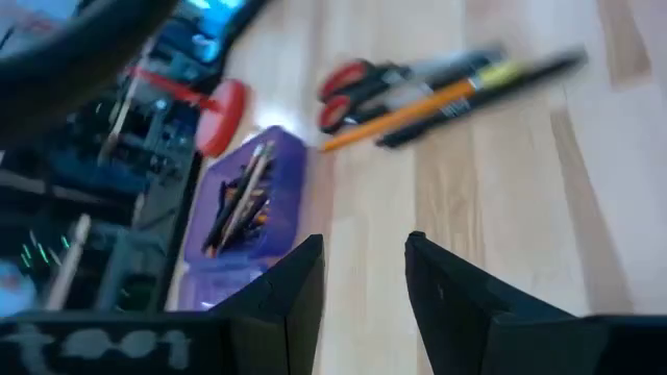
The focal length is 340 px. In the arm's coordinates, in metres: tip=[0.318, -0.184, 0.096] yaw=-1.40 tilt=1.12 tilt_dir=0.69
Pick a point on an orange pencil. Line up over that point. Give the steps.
Orange pencil: at (496, 74)
Going straight down, the gripper lands at: (503, 302)
Offset right in the picture ≈ 0.036 m, ignoring height (the point only appears left of the landing spot because of the viewpoint)
Offset up in the picture ≈ 0.136 m
Picture right, in the arm's axes = (cos(yaw), sin(yaw)) = (cos(-1.40), sin(-1.40)) = (0.170, -0.985)
Picture up, in the arm's axes = (-sin(yaw), cos(yaw)) = (0.985, 0.170)
Move = offset right × picture right + offset up × picture up = 0.036 × (0.170, -0.985) + 0.136 × (0.985, 0.170) = (0.140, -0.012) m
New position = tip + move = (0.318, -0.184) + (0.140, -0.012) = (0.458, -0.196) m
Length of the move = √(0.140² + (-0.012)²) = 0.141 m
Already lined up (within 0.02 m)? 0.141 ≥ 0.02, so no
